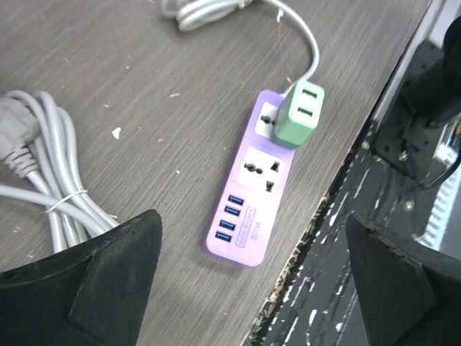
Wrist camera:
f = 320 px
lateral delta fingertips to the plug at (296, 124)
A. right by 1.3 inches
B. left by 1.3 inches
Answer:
A. right by 1.3 inches
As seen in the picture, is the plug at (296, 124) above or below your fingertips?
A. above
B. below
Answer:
A. above
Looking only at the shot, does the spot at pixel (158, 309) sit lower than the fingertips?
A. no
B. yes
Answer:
B. yes
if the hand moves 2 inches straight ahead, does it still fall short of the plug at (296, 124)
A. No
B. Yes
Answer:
B. Yes
